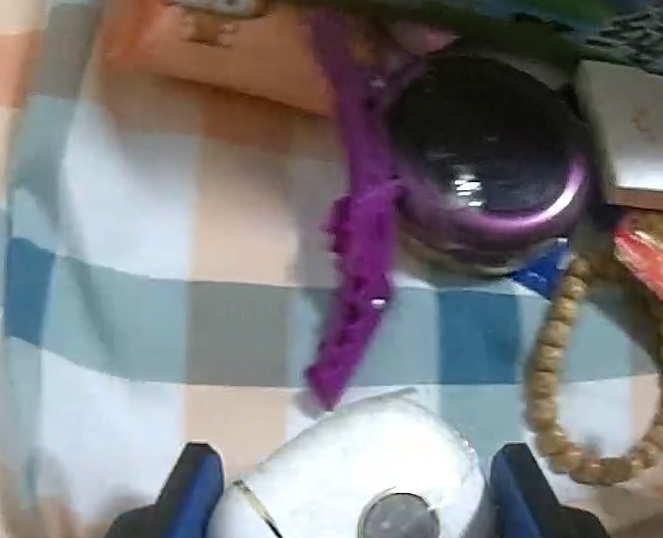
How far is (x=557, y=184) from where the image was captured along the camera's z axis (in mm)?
174

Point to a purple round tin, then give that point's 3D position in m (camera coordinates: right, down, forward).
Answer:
(487, 175), at (0.046, -0.028, 0.173)

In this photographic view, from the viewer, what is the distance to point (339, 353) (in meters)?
0.168

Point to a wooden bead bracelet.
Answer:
[586,371]

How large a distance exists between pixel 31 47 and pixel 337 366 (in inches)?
5.94

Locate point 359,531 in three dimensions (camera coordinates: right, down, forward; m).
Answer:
(0.005, 0.044, 0.095)

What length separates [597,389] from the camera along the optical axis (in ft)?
0.614

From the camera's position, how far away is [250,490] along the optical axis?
99mm

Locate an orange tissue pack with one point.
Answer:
(203, 28)

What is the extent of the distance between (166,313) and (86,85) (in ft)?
0.268

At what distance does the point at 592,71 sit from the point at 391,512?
168 millimetres

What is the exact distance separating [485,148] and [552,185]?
2.3 centimetres

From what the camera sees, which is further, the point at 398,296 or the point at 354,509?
the point at 398,296

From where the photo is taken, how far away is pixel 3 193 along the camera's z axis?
0.565ft

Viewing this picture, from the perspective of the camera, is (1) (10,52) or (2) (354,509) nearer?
(2) (354,509)

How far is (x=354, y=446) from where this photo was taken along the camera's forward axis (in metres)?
0.102

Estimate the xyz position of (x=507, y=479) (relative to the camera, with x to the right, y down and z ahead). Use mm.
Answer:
(32, 38, 101)

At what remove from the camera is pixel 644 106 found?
0.190 metres

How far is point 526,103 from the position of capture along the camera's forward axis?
18.1 cm

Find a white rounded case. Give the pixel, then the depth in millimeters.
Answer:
(355, 528), 96 millimeters

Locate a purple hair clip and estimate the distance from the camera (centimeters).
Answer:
(360,254), 16.8 centimeters

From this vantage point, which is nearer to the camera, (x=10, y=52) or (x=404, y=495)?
(x=404, y=495)
